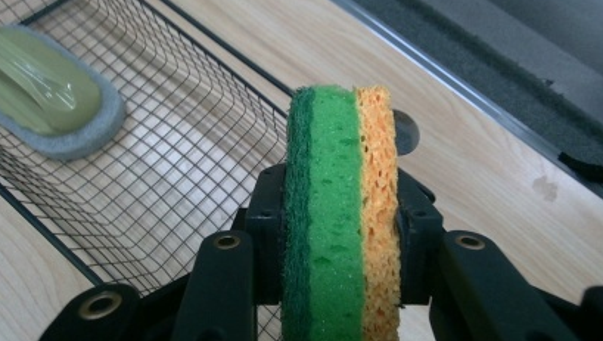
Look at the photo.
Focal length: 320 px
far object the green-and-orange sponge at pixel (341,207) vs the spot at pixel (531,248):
spot at pixel (531,248)
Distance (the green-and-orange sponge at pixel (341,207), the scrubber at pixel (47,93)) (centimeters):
25.5
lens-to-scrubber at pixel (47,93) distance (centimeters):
23.0
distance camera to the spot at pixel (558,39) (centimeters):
125.3
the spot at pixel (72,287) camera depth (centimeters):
23.0
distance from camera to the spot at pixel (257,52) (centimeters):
31.5
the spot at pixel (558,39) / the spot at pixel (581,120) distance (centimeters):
35.5
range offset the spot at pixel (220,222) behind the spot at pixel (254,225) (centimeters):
18.2
